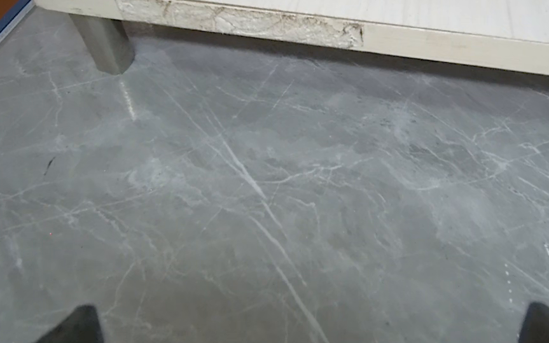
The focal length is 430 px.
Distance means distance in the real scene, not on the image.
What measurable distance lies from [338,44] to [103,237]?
13.0cm

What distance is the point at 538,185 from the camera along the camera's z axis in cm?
19.5

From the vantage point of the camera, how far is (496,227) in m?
0.187

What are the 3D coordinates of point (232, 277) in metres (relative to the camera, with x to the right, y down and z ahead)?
(-0.016, 0.038, 0.189)

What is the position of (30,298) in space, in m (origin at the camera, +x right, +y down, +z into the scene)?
(-0.096, 0.044, 0.193)

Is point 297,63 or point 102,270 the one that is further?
point 297,63

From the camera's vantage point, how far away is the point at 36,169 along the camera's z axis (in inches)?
8.93

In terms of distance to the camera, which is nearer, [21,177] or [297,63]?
[21,177]

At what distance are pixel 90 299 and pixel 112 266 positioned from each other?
1.3cm

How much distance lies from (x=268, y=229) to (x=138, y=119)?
0.317ft

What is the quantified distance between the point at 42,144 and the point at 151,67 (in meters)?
0.068

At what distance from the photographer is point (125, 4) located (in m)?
0.200

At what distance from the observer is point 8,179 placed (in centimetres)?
22.5

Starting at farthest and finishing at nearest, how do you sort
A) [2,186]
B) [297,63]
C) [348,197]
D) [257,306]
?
[297,63] → [2,186] → [348,197] → [257,306]

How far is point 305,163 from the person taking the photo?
214 millimetres

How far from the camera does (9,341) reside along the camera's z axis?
0.607 ft

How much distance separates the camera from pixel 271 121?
0.231 meters

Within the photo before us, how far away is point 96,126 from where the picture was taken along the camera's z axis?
239mm

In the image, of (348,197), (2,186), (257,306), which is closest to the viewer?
(257,306)

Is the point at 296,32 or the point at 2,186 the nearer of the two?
the point at 296,32

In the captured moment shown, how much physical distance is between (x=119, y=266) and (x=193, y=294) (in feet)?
0.113

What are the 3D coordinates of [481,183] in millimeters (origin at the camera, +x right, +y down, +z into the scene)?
(99, 5, 199)

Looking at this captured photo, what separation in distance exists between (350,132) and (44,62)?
0.193m
